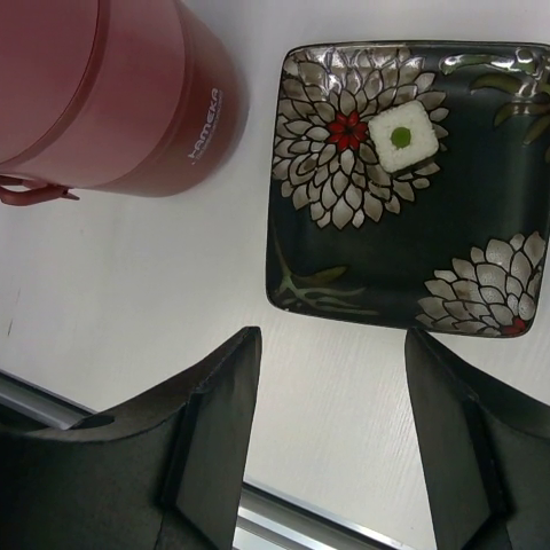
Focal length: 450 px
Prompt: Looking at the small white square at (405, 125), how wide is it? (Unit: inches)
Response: Somewhere near 1.5 in.

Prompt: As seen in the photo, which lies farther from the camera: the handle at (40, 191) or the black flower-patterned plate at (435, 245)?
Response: The black flower-patterned plate is deeper.

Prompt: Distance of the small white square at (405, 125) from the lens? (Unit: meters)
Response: Approximately 0.298 m.

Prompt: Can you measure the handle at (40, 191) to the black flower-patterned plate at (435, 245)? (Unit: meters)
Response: Looks like 0.257 m.

